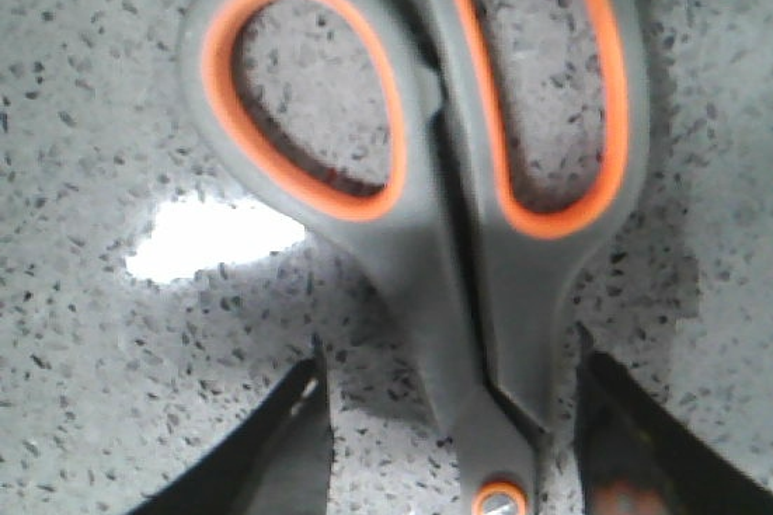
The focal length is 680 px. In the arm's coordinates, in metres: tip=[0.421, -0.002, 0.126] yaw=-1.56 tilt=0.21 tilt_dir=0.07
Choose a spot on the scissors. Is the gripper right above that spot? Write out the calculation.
Scissors: at (472, 272)
Where the gripper would land: (458, 388)
Error right in the image ≈ 0.003 m
Error up in the image ≈ 0.021 m
Image right, in the arm's axes = (cos(yaw), sin(yaw)) = (cos(-1.56), sin(-1.56)) = (0.011, -1.000)
Image up, in the arm's axes = (-sin(yaw), cos(yaw)) = (1.000, 0.011)
Move = error right · image right + error up · image up = 0.003 · (0.011, -1.000) + 0.021 · (1.000, 0.011) = (0.021, -0.003) m
Target = tip + move = (0.421, -0.002) + (0.021, -0.003) = (0.442, -0.005) m
Distance to move = √(0.021² + (-0.003)²) = 0.021 m
Lined up (within 0.02 m)? 0.021 ≥ 0.02, so no
